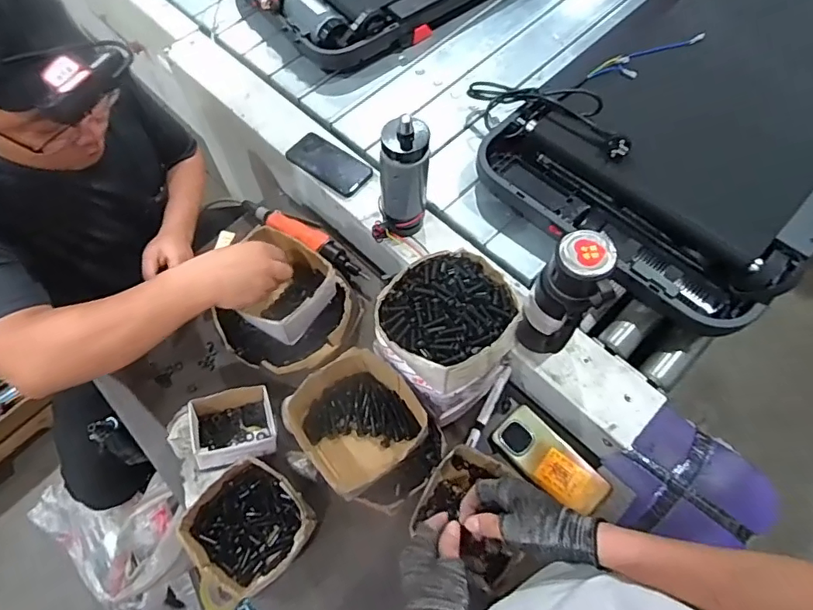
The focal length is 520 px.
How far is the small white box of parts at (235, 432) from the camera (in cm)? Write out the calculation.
Opposite edges: (190, 442), (275, 419)
Physical size across the view ≈ 13.3 cm
Apparent size = √((275 - 190)² + (442 - 419)²) = 88 px
Depth = focal length × physical size / apparent size = 520 × 13.3 / 88 = 78.6 cm
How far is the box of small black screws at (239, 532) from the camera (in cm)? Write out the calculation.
Opposite edges: (198, 576), (295, 489)
Physical size across the view ≈ 18.3 cm
Apparent size = √((295 - 198)² + (576 - 489)²) = 130 px
Depth = focal length × physical size / apparent size = 520 × 18.3 / 130 = 73.2 cm
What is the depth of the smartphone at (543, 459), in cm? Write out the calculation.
Opposite edges: (505, 418), (599, 506)
Physical size across the view ≈ 18.8 cm
Apparent size = √((599 - 505)² + (506 - 418)²) = 129 px
Depth = focal length × physical size / apparent size = 520 × 18.8 / 129 = 75.8 cm
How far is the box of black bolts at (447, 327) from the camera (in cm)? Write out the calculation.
Opposite edges: (397, 274), (493, 385)
Physical size across the view ≈ 19.6 cm
Apparent size = √((493 - 397)² + (385 - 274)²) = 147 px
Depth = focal length × physical size / apparent size = 520 × 19.6 / 147 = 69.3 cm
